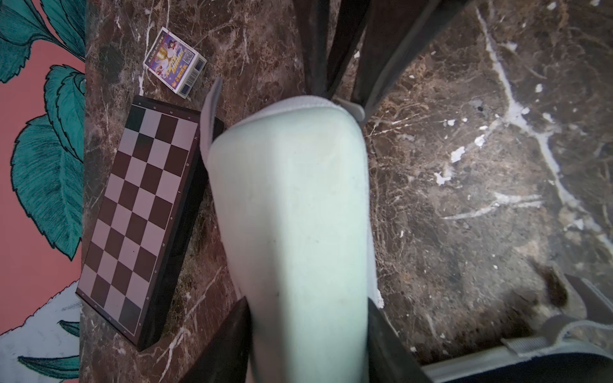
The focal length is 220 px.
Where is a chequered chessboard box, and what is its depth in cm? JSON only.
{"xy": [154, 190], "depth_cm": 27.7}
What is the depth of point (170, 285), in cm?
27.6
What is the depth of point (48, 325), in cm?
34.0
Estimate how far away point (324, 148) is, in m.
0.076
